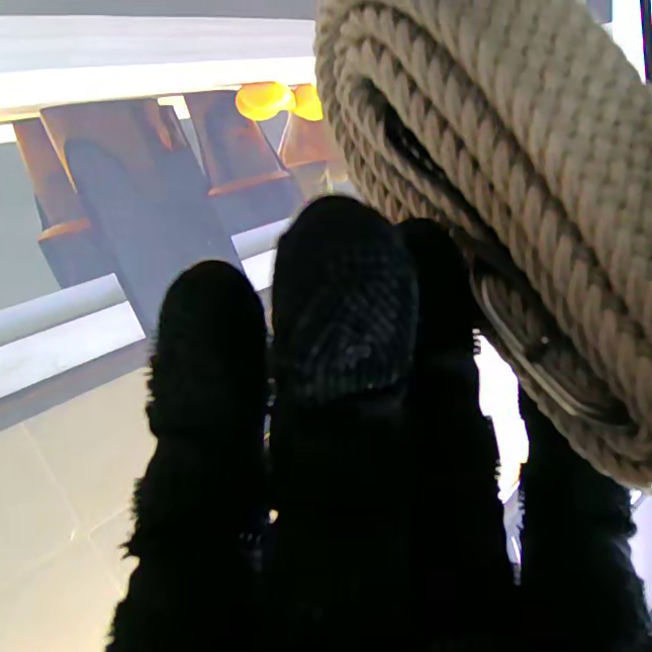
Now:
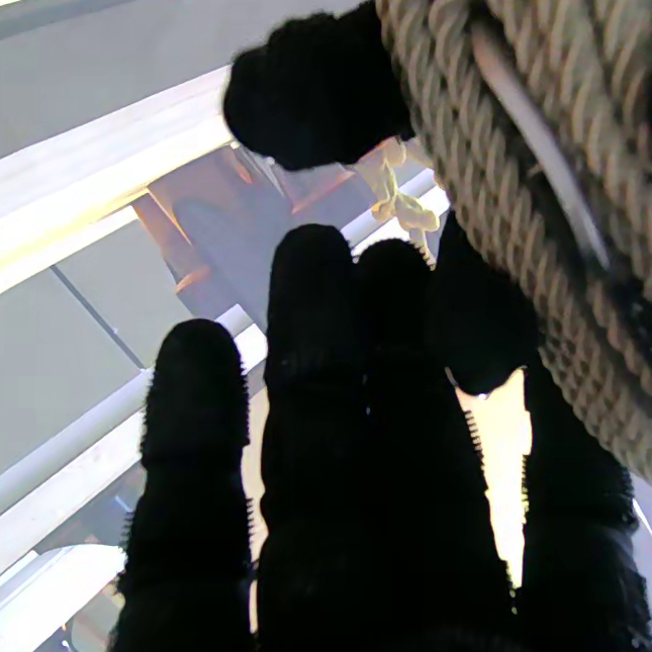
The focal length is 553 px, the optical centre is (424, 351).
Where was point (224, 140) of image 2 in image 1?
[154, 92]
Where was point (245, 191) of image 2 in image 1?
[159, 154]
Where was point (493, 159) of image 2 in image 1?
moved
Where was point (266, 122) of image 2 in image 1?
moved
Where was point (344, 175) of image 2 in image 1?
[278, 173]
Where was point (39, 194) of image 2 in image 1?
out of view
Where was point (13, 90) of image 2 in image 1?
out of view
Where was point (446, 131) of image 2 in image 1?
moved
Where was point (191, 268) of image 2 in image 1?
[67, 217]
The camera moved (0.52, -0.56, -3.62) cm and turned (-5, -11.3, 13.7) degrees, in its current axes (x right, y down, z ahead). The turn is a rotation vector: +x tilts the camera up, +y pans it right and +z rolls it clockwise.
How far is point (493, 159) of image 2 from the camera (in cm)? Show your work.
Same point in image 1: it moved, so can't triangulate
Depth ≈ 9.3 cm
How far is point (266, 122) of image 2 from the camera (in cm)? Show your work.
Same point in image 1: it moved, so can't triangulate
Depth ≈ 9.7 cm
